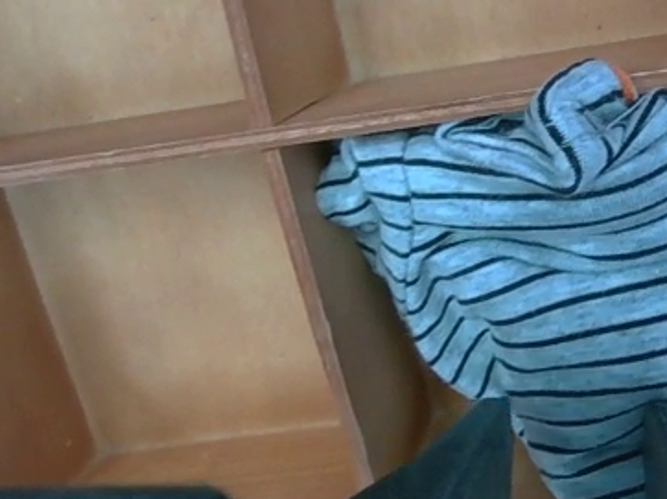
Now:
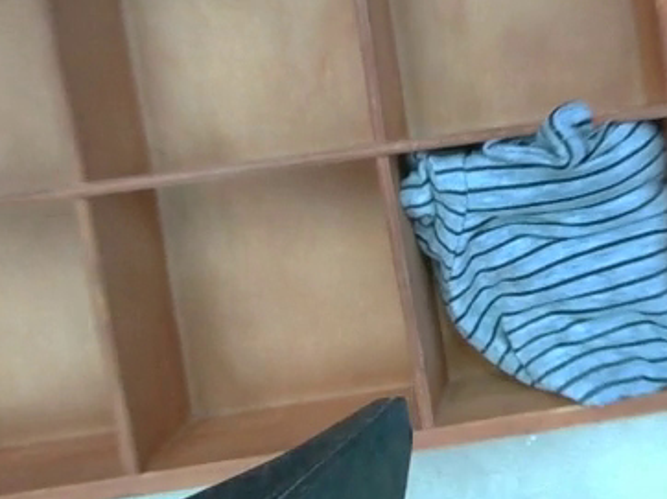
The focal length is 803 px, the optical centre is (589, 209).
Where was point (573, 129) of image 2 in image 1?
[585, 117]
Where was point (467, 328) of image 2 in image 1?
[445, 373]
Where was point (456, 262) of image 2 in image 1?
[409, 293]
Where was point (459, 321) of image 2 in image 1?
[432, 364]
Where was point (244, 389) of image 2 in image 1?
[159, 417]
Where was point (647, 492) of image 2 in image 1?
out of view
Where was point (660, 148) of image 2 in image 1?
out of view
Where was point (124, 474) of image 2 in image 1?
out of view
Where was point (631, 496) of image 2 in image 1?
out of view
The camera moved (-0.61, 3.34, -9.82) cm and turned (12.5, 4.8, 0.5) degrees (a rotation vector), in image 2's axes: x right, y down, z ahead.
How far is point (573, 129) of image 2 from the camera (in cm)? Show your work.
In image 1: (585, 117)
Lens distortion: small
With the camera's turn undone = (585, 117) rotated by (-12.5, -4.8, -0.5) degrees = (517, 293)
Parallax in y = 293 − 129 = 164 px
Pixels from centre = 293 − 209 = 84 px
Depth = (focal length × move down − pixels from centre × move ahead) / parallax = (803 × 3.34 − 84 × (-9.82)) / 164 = (2682.02 − (-824.88)) / 164 = 3506.9 / 164 = 21.4 cm
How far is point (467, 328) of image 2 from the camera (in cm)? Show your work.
In image 1: (445, 373)
Lens distortion: small
With the camera's turn undone = (445, 373) rotated by (-12.5, -4.8, -0.5) degrees = (363, 574)
Parallax in y = 574 − 328 = 246 px
Pixels from centre = 574 − 209 = 365 px
Depth = (focal length × move down − pixels from centre × move ahead) / parallax = (803 × 3.34 − 365 × (-9.82)) / 246 = (2682.02 − (-3584.3)) / 246 = 6266.32 / 246 = 25.5 cm
